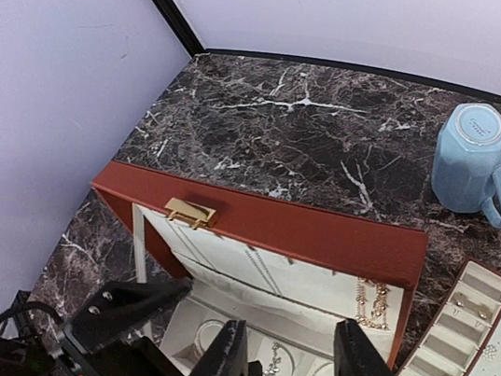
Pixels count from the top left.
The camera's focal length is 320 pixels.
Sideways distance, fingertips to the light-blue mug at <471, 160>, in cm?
The side-to-side move that centers the gripper on the light-blue mug at <471, 160> is 16.3 cm to the right.

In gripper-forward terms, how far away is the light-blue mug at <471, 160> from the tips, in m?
Ignoring sideways offset, the light-blue mug at <471, 160> is ahead of the fingertips along the approach axis by 0.174 m.

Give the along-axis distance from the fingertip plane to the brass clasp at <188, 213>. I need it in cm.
The fingertips would draw level with the brass clasp at <188, 213> after a forward move of 7.4 cm.

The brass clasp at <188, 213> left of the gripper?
Yes.

